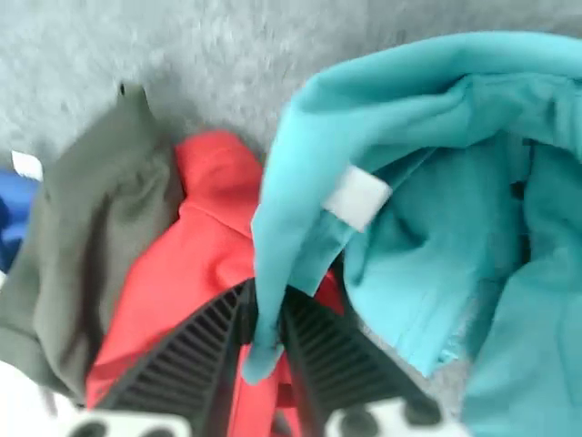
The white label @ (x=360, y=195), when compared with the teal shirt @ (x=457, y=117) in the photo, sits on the left.
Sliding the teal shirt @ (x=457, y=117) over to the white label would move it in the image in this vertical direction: down.
